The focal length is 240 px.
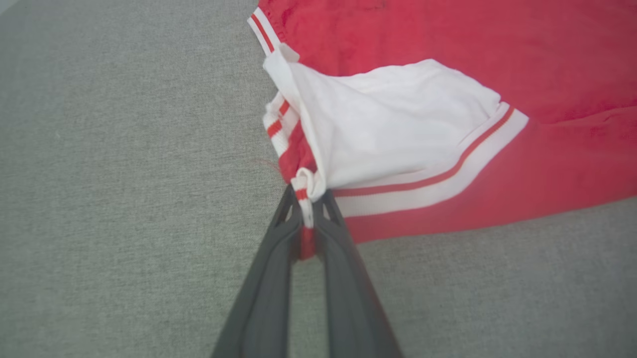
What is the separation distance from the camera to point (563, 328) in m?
0.13

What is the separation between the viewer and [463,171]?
0.460ft

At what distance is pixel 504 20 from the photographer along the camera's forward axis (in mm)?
189

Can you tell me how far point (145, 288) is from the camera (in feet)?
0.44

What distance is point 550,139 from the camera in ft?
0.49

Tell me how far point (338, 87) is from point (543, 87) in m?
0.15

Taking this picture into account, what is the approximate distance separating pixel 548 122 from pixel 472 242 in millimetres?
99

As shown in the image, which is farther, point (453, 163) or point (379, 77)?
point (379, 77)

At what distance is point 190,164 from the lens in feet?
0.52

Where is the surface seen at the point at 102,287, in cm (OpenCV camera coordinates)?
(-12.5, 6.8, 13.5)

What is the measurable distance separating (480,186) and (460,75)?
0.08 metres

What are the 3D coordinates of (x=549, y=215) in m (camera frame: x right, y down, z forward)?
(0.137, 0.027, 0.141)

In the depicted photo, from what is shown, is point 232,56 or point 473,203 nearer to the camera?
point 473,203

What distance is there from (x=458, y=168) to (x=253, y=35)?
182 millimetres

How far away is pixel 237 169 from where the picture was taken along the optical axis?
0.15m

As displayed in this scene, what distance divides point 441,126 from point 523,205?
0.218ft

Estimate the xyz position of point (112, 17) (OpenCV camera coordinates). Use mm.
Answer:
(-199, -147, 224)

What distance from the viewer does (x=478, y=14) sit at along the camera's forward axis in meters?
0.19

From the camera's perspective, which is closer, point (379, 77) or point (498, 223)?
point (498, 223)

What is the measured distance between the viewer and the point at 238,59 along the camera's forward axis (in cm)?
18.8
